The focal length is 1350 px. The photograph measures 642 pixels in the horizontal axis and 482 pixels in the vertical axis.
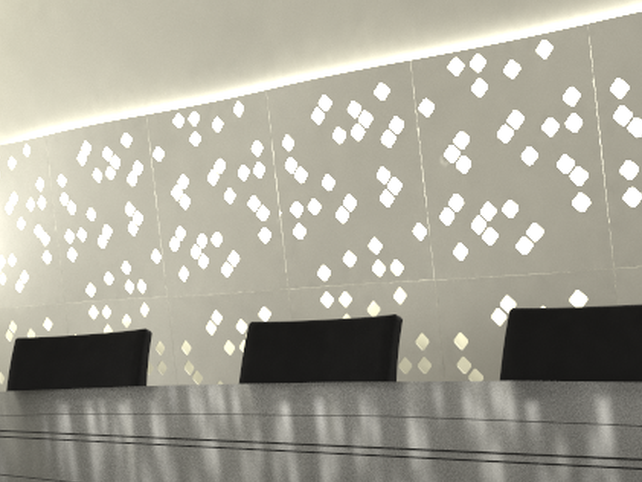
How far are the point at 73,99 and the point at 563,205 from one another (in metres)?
2.23

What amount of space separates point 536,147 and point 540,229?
0.81ft

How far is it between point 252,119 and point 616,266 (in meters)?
1.40

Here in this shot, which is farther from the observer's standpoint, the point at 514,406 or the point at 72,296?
the point at 72,296

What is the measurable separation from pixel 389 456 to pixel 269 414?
0.53 m

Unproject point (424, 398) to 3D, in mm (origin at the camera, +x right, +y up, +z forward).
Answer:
(175, -267, 2292)

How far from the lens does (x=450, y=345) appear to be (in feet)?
13.1

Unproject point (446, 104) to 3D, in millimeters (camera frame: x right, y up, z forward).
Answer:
(362, 395, 3931)

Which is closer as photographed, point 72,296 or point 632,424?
point 632,424

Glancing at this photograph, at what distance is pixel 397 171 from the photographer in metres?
4.06

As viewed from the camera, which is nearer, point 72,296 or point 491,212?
point 491,212

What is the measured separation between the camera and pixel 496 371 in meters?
3.88

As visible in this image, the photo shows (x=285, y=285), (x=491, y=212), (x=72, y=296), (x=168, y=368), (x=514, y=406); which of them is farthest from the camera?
(x=72, y=296)

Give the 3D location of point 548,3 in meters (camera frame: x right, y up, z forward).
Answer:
(0.63, 0.65, 3.75)

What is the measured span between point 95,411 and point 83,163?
2.67 meters

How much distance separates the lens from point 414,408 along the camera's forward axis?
220 cm

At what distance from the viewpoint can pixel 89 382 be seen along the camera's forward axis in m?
3.35

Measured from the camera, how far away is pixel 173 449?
2057 mm

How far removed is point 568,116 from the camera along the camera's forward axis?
144 inches

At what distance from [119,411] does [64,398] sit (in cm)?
34

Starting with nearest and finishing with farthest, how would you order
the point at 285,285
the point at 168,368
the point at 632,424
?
the point at 632,424 < the point at 285,285 < the point at 168,368

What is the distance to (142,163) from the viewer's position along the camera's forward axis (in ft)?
15.8

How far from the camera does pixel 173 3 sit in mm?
4747
